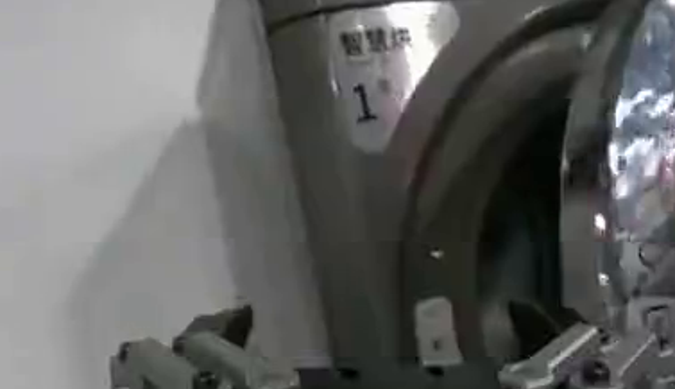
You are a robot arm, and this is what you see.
the spot at [58, 121]/the spot at [364, 348] farther from lens: The spot at [58, 121]
the spot at [358, 146] distance from lens: 533 mm
the spot at [339, 38] depth from viewpoint: 535 mm
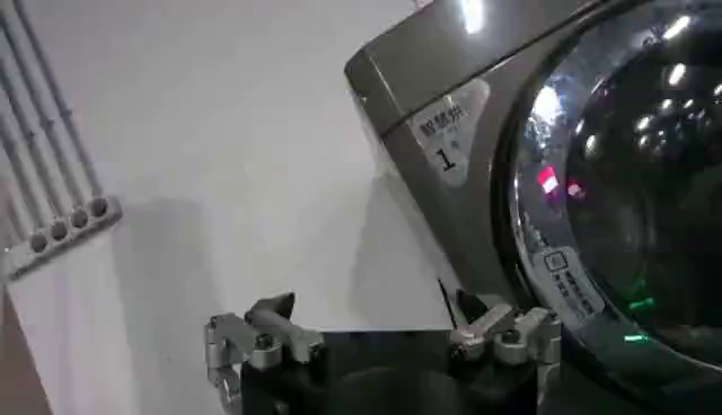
the dryer door @ [632, 192] distance from lens: 557 mm
the spot at [24, 152] depth from viewpoint: 1516 mm
